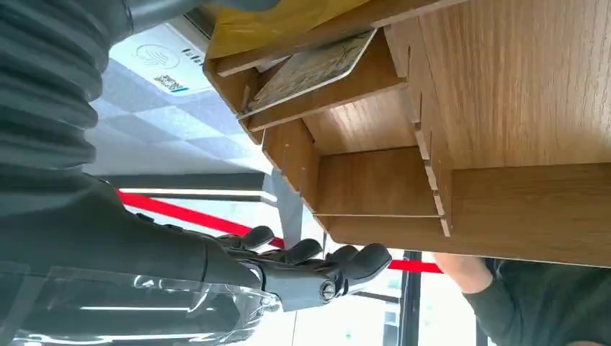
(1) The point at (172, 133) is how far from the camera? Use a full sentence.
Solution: The range from the camera to the point at (172, 133) is 2.573 m.
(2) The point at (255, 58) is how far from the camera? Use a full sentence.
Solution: The range from the camera to the point at (255, 58) is 0.152 m.
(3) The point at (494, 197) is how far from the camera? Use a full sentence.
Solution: The range from the camera to the point at (494, 197) is 0.203 m.
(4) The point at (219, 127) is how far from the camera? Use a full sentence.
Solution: The range from the camera to the point at (219, 127) is 2.351 m.
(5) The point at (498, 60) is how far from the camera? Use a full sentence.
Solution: The range from the camera to the point at (498, 60) is 0.154 m.
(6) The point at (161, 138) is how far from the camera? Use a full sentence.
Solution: The range from the camera to the point at (161, 138) is 2.699 m.
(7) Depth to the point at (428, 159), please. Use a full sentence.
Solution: The distance from the camera to the point at (428, 159) is 0.161 m.
